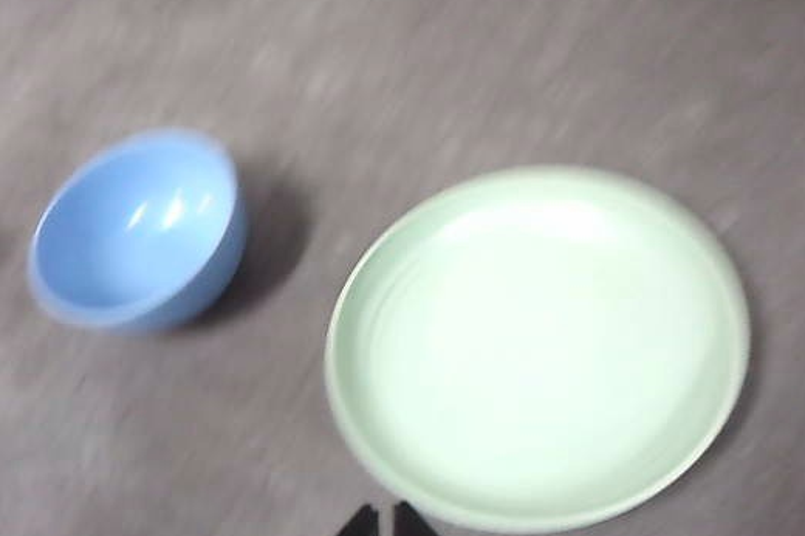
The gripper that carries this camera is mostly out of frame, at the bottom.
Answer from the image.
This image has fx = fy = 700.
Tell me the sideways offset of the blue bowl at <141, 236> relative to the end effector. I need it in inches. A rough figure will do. 6 inches to the left.
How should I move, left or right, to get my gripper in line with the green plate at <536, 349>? Right.
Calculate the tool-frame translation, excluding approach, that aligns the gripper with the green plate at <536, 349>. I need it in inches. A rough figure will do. 3 inches to the right, 2 inches down.
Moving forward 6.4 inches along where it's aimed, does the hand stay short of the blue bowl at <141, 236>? Yes.
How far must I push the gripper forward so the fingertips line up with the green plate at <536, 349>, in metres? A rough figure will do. About 0.23 metres.
